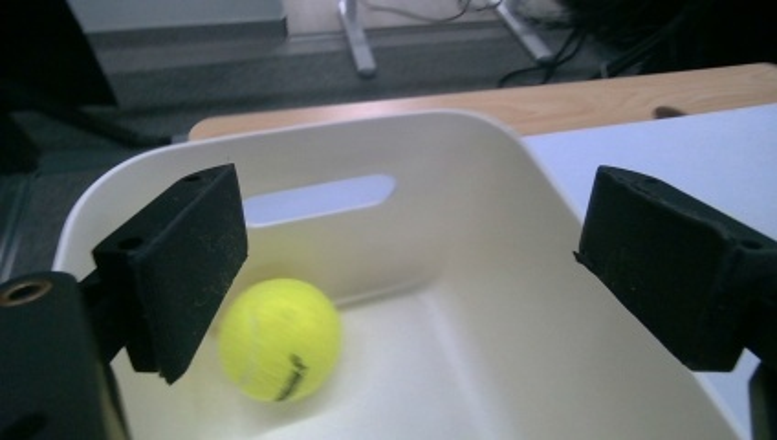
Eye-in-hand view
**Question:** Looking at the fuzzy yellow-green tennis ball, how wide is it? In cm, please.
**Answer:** 6.2

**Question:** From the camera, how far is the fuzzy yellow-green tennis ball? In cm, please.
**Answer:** 19.8

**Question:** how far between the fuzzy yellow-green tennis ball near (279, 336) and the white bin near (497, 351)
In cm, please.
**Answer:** 12.3

